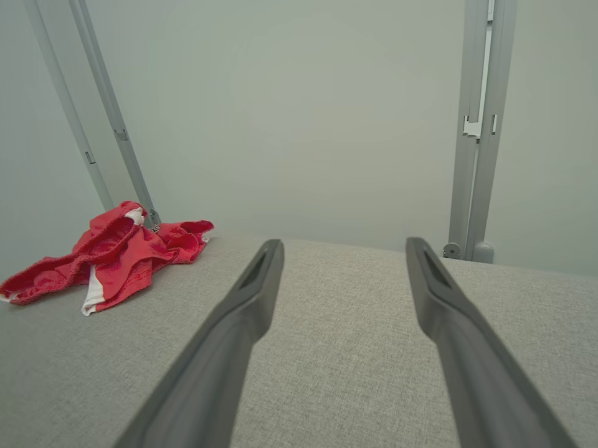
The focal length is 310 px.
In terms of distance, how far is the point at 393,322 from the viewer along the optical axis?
27.4 centimetres

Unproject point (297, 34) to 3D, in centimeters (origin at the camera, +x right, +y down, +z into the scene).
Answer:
(-0.3, -34.9, 56.0)

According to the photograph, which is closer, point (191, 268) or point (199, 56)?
point (191, 268)

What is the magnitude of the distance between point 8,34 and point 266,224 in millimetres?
705

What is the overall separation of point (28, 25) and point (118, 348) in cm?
85.4

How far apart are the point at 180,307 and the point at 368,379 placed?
0.22 m

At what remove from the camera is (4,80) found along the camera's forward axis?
68.9cm

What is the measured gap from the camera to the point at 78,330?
33.8 cm

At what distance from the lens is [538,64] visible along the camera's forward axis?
422mm

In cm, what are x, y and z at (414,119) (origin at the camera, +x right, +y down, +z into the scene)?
(20.8, -19.0, 53.2)

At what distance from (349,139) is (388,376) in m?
0.48

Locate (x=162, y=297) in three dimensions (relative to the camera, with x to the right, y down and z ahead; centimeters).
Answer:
(-15.5, 8.4, 36.7)

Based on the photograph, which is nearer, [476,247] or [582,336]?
[582,336]

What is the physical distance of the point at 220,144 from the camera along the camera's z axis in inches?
30.18

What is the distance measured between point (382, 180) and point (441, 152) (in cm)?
12.7

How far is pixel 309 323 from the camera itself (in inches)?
11.39

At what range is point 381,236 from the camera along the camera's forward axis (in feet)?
2.21

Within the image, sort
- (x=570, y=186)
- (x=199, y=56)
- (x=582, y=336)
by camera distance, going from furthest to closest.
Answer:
(x=199, y=56) > (x=570, y=186) > (x=582, y=336)

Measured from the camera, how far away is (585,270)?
1.636 ft

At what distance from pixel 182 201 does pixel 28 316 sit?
58.1 cm

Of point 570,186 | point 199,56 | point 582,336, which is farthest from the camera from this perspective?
point 199,56

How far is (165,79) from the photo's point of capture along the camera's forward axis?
2.500 ft

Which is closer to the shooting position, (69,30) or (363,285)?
(363,285)
